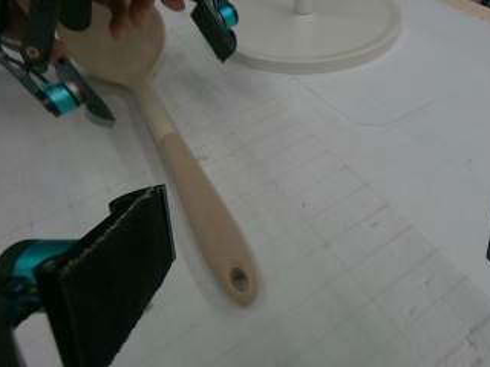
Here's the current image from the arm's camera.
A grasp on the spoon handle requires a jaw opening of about 21 mm.
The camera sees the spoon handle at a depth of 183 mm.
